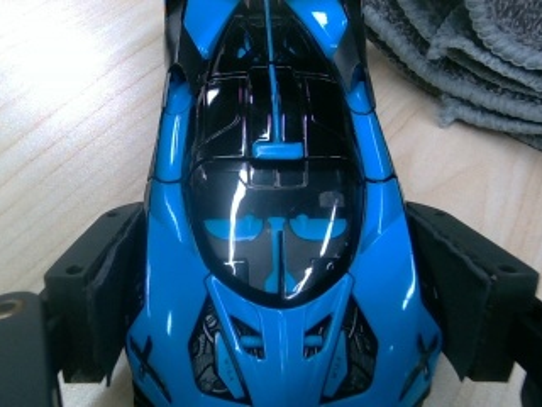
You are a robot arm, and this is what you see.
Prompt: From the glossy blue toy race car at pixel (275, 211), how far is the spot at pixel (508, 229)? Write numbers in words.
Response: Nine centimetres

Prompt: How far away from the viewer does the spot at pixel (12, 200) sit? Write numbers in words.
Response: Eleven centimetres

Prompt: Distance of the spot at pixel (195, 292) relative to the spot at pixel (505, 285)? Write numbers in words.
Response: Five centimetres

Prompt: Tell me the distance from the camera to the glossy blue toy race car at pixel (275, 211). Write numbers in words.
Response: Eight centimetres

Prompt: Work out how far the spot at pixel (195, 292) is from the camera's viewpoint. Write numbers in words.
Response: Seven centimetres

Prompt: What's the camera depth reading for the spot at pixel (305, 87)? Write numbers in words.
Response: Nine centimetres

Prompt: Work out how far the spot at pixel (356, 289) is from the camera's viewpoint. Write numbers in words.
Response: Seven centimetres

Prompt: How big is the depth gap between the spot at pixel (508, 229) and the spot at pixel (398, 260)? Write numbers in words.
Response: Five centimetres

